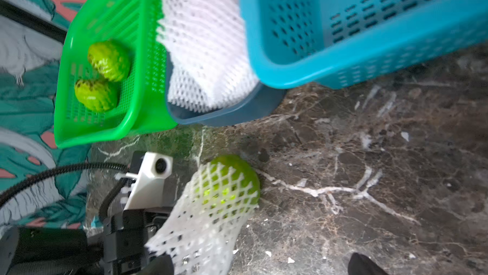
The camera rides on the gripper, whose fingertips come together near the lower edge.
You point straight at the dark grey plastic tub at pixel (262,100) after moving 4 mm right and 56 mm up.
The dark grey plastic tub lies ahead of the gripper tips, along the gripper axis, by 139 mm.
